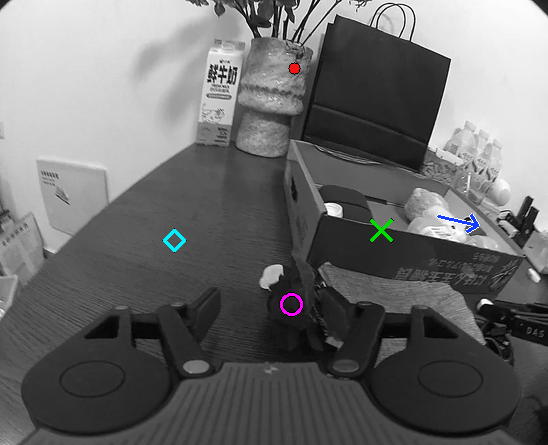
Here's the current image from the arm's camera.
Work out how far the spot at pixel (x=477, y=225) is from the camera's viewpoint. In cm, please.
Roughly 33 cm.
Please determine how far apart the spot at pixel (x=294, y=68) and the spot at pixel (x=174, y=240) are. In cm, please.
Roughly 38 cm.
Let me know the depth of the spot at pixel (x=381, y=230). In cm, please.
Roughly 19 cm.
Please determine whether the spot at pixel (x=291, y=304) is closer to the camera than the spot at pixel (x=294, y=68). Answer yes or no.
Yes.
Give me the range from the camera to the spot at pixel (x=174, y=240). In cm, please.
Roughly 24 cm.
